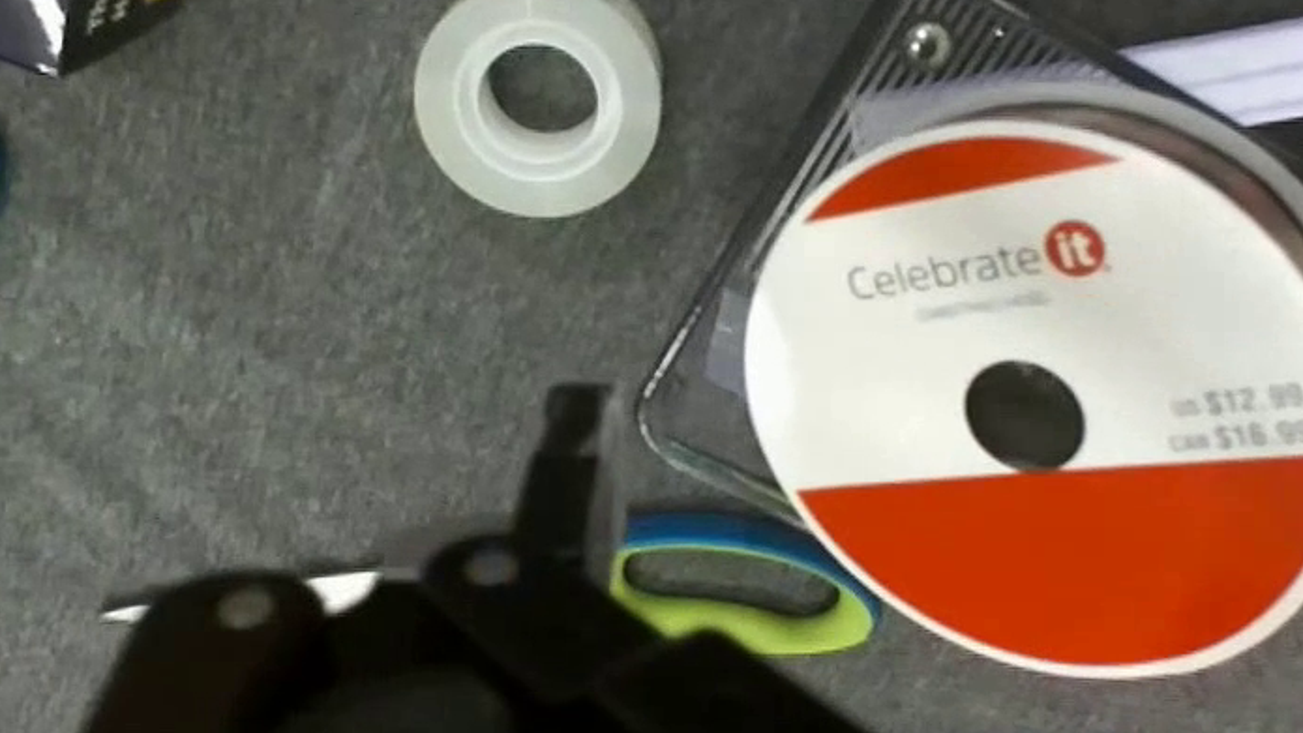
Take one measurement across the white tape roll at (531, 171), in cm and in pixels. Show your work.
Physical size: about 5.4 cm
Edge pixels: (415, 89), (658, 89)
Size in the image = 658 - 415 = 243 px
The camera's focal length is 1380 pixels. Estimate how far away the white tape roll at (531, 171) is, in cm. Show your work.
Distance from the camera = focal length * physical size / size in the image = 1380 * 5.4 / 243 = 30.7 cm
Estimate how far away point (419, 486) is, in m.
0.373
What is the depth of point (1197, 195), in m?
0.202
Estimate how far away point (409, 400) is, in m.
0.361
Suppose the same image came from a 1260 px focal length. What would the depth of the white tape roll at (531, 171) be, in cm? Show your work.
Distance from the camera = focal length * physical size / size in the image = 1260 * 5.4 / 243 = 28.0 cm
